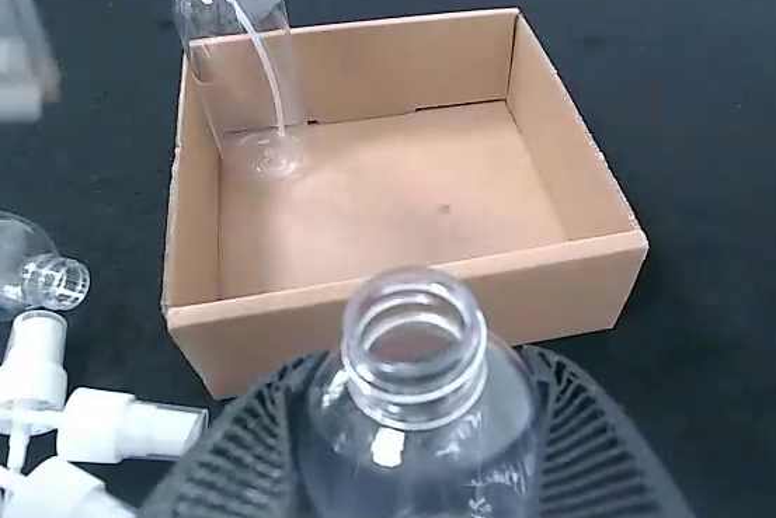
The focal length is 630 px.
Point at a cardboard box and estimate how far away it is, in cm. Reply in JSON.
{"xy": [459, 164], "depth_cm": 28.4}
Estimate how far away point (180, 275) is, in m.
0.198
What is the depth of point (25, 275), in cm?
23.3
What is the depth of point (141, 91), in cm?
30.8
